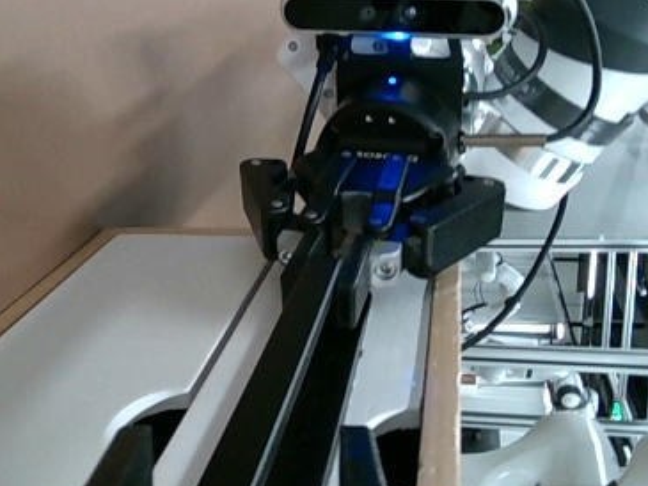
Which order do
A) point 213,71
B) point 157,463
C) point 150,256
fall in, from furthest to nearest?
point 213,71 → point 150,256 → point 157,463

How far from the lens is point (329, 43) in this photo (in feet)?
1.105

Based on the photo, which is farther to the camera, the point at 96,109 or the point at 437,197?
the point at 96,109

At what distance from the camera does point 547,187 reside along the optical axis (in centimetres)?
54.2

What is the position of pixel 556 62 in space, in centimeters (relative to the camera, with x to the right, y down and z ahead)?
(15.6, -12.1, 46.3)

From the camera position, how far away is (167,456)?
0.226 meters

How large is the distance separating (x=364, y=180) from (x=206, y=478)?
0.178 meters

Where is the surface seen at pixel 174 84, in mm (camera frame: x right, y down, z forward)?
(-114, -122, 515)

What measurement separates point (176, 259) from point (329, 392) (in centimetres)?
15.9

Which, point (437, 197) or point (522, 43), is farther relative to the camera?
point (522, 43)

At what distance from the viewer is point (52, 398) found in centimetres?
26.2

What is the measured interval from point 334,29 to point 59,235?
7.26 inches

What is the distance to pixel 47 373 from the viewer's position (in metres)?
0.279

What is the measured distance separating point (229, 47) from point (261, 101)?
0.119m

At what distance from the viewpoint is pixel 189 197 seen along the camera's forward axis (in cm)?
55.0

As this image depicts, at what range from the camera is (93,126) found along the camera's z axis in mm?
398

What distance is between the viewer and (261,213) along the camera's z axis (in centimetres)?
32.6

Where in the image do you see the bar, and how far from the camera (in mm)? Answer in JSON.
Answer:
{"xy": [308, 337], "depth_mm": 224}
